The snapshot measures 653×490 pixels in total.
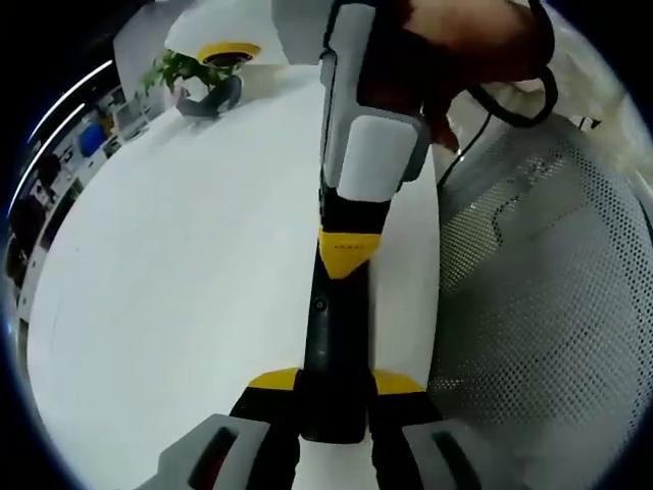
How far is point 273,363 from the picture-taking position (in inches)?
5.07

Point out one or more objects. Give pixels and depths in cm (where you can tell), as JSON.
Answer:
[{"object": "remote control", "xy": [335, 352], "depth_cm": 12.3}, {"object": "mesh chair", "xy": [551, 306]}, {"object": "potted plant", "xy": [194, 74]}]

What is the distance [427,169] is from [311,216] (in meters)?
0.15

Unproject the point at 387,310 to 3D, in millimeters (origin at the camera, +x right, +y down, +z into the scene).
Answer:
(36, 36, 147)

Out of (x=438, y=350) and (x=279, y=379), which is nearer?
(x=279, y=379)

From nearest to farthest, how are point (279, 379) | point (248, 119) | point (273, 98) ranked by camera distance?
point (279, 379) < point (248, 119) < point (273, 98)

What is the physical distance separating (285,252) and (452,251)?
142 millimetres

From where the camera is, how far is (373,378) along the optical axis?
0.10 metres

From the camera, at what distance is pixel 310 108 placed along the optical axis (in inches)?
13.22

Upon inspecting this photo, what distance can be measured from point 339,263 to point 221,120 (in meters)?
0.45

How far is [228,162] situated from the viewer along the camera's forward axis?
24.7cm

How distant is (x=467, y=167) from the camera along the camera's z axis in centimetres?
17.6

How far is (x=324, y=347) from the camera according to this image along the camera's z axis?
12.5 centimetres

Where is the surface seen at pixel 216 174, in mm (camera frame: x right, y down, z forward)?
(-156, -112, 235)

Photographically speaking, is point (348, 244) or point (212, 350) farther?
point (212, 350)

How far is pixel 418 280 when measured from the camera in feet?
0.52

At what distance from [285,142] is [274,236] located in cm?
16.8

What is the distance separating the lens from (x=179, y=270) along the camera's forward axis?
0.16 meters
